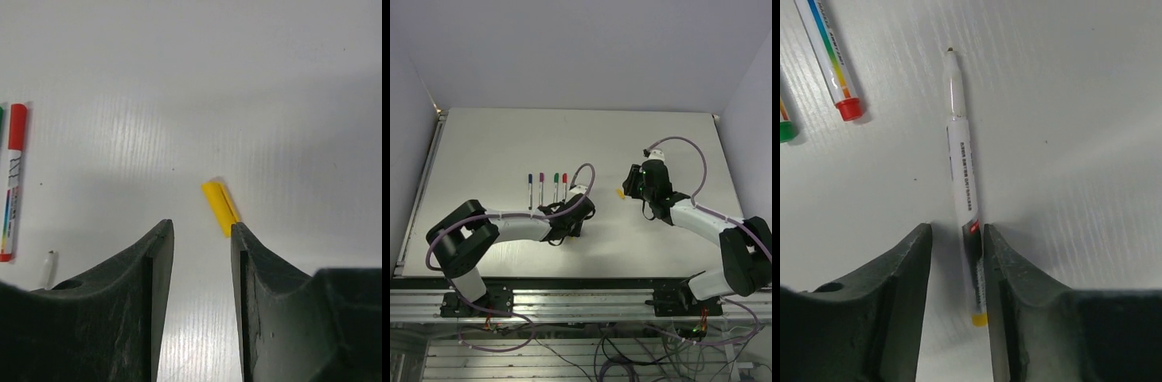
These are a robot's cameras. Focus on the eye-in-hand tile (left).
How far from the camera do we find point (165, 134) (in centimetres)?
24.8

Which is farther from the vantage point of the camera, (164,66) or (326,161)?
(164,66)

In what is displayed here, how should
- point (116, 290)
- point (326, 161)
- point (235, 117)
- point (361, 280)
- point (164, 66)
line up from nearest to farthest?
point (361, 280) → point (116, 290) → point (326, 161) → point (235, 117) → point (164, 66)

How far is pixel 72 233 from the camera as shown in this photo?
0.27m

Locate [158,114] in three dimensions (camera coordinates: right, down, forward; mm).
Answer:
(-25, -61, 251)

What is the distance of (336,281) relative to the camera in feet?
0.13

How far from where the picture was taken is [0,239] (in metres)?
0.30

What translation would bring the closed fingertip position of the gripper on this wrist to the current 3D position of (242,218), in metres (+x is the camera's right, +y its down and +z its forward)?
(0.028, 0.004, 0.072)

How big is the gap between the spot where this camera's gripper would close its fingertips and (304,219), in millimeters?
89

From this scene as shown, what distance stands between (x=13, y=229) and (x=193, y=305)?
0.588ft

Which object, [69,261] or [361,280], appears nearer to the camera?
[361,280]

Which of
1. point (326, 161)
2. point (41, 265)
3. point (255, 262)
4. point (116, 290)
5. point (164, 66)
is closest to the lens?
point (116, 290)

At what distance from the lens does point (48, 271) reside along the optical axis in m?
0.28

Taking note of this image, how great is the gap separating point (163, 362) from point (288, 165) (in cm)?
17.1

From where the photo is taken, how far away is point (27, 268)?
0.28 m

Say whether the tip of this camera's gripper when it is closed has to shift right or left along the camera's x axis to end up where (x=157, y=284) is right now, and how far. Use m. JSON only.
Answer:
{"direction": "left", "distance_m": 0.019}

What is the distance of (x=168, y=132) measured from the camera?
0.25 meters

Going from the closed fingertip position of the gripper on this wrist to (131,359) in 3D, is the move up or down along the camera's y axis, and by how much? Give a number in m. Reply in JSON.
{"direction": "down", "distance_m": 0.025}

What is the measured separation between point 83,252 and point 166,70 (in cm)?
16.4

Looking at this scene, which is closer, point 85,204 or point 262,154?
point 262,154

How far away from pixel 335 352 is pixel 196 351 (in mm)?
213

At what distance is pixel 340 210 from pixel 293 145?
0.177 ft

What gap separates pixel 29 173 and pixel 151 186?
0.407 feet

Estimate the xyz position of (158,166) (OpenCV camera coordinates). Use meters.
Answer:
(-0.025, -0.019, 0.247)

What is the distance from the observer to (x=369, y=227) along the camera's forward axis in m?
0.19

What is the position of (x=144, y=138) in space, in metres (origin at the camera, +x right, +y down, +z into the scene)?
(-0.037, -0.042, 0.254)

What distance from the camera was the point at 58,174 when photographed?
0.28 m
